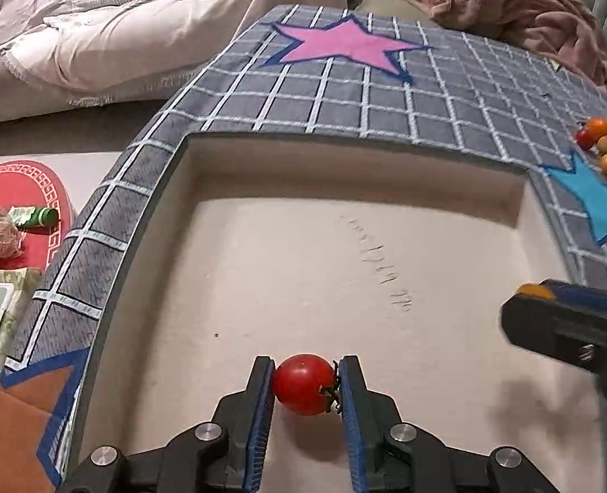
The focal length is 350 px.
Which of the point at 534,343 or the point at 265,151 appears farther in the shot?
the point at 265,151

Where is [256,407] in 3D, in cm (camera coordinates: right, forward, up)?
(-1.3, 8.6, -4.4)

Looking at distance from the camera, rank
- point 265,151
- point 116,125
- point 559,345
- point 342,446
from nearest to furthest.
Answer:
point 559,345, point 342,446, point 265,151, point 116,125

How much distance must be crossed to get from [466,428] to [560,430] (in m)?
0.057

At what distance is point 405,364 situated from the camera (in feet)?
0.455

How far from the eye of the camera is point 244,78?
29.8cm

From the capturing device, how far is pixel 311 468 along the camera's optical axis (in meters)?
0.112

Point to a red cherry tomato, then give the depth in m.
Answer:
(304,384), 0.105 m

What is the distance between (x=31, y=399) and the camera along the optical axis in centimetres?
11.7

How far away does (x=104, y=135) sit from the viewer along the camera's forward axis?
45.15 inches

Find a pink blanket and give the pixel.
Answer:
(517,12)

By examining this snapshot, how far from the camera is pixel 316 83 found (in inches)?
11.49

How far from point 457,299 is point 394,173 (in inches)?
3.08

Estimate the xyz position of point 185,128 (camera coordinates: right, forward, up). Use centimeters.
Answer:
(-9.0, 24.4, 9.1)

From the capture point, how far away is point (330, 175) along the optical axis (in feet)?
0.639

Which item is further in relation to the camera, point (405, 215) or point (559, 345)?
point (405, 215)

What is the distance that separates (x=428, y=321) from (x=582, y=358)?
0.084 m

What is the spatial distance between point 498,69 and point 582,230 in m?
0.293

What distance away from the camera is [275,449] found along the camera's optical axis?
0.382 feet

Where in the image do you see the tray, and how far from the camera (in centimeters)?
(360, 158), 18.8 centimeters
